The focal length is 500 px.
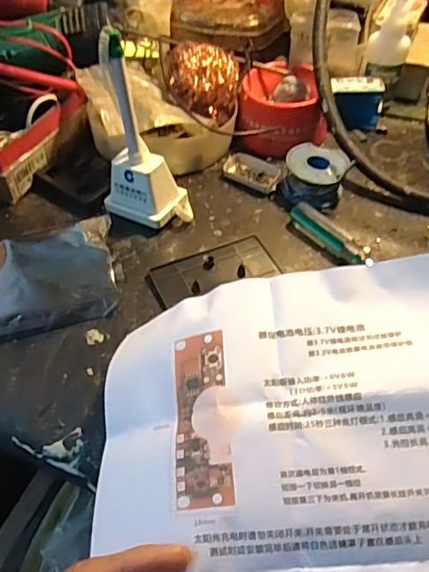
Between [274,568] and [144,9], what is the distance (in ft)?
1.60

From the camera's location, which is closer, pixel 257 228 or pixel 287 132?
pixel 257 228

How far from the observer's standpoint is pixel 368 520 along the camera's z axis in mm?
220

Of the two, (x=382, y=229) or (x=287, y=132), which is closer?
(x=382, y=229)

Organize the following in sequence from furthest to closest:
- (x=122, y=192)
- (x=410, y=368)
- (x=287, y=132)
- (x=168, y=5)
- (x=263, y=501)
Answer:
1. (x=168, y=5)
2. (x=287, y=132)
3. (x=122, y=192)
4. (x=410, y=368)
5. (x=263, y=501)

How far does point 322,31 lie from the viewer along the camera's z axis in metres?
0.47

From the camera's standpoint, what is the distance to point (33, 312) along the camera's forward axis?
34.8 centimetres

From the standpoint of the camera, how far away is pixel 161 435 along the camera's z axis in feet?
0.83

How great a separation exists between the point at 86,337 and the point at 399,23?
0.39 metres

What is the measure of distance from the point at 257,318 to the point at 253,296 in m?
0.01

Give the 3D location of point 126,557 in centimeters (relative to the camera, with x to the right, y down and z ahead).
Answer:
(-3.9, 12.0, 21.0)

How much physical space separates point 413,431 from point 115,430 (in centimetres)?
15.4

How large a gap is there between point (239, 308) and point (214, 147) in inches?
9.02

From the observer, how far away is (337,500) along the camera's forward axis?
0.732 feet

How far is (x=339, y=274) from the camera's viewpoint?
279mm

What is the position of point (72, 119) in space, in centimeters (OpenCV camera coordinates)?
(-13.0, -15.0, 46.2)

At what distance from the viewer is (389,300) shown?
0.27 meters

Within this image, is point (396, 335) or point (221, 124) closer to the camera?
point (396, 335)

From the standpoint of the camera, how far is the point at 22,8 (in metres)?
0.46

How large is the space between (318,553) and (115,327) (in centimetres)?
20.0

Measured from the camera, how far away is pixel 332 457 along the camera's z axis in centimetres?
23.1

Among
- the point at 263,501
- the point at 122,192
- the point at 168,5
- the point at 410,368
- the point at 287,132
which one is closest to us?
the point at 263,501

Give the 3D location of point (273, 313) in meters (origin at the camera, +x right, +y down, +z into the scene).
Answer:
(0.031, 0.015, 0.271)
